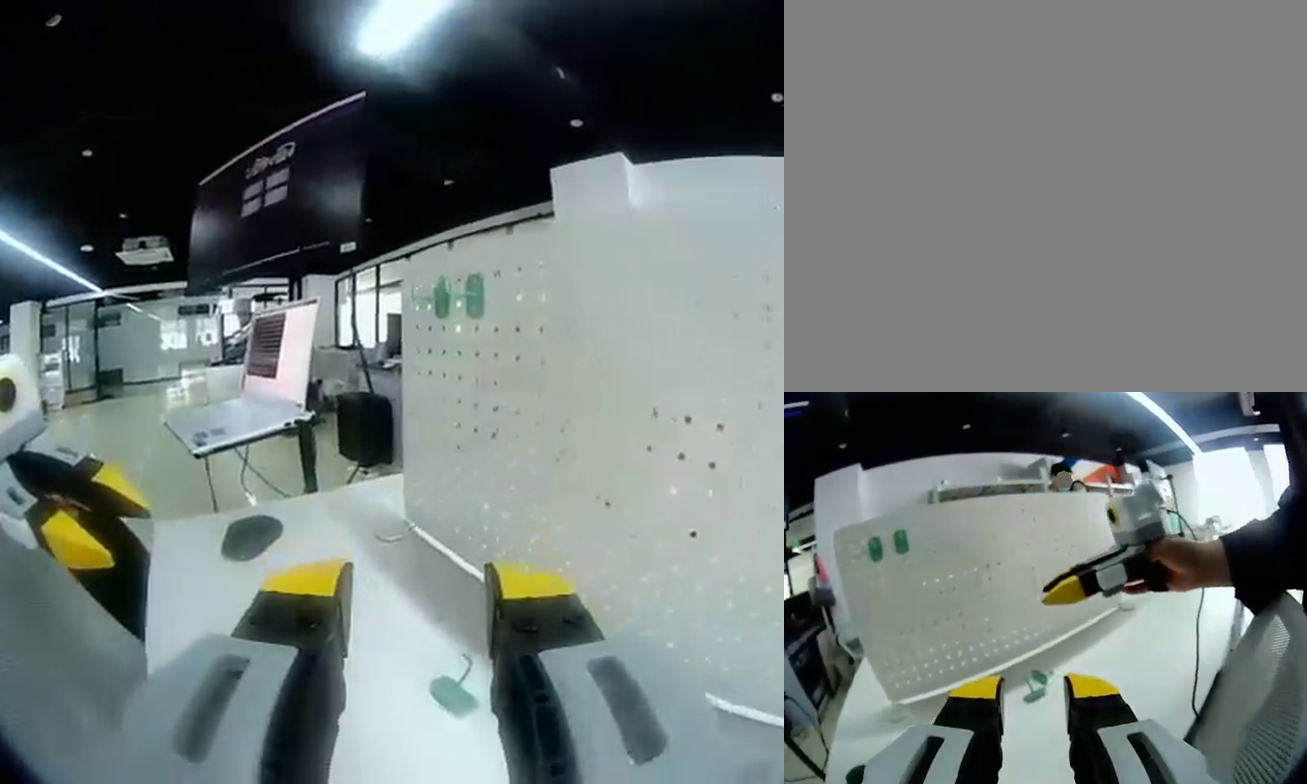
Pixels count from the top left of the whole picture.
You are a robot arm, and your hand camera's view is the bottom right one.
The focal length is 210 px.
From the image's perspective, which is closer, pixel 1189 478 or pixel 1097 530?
pixel 1097 530

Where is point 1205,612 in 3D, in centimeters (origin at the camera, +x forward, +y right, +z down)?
(46.4, 45.1, 7.5)

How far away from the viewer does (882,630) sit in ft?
0.964

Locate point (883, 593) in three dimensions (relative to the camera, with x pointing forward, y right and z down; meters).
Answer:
(0.293, -0.285, 0.013)

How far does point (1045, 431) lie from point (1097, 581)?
3.253 m

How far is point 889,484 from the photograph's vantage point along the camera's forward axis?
1909 millimetres

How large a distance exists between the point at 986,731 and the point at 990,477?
3184 millimetres

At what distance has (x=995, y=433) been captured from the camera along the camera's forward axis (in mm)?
2268

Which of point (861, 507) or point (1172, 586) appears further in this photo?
point (861, 507)

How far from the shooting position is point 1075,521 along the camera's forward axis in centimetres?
52.9

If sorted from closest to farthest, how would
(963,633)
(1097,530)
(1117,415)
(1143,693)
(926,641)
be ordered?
1. (1143,693)
2. (926,641)
3. (963,633)
4. (1097,530)
5. (1117,415)

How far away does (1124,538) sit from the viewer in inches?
9.90

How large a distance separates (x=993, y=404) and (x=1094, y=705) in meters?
2.841

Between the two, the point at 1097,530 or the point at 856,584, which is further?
the point at 1097,530

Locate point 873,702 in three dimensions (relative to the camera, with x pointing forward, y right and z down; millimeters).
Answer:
(305, -387, 274)

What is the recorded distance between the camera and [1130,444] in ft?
10.824

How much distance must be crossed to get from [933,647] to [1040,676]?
21.6 cm

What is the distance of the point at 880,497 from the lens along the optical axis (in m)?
1.867

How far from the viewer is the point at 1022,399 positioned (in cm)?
178.1

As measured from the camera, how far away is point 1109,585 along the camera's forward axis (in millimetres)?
232

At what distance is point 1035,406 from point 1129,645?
9.509 feet

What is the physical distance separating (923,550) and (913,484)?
8.650 ft

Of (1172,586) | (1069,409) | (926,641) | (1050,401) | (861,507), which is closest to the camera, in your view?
(1172,586)
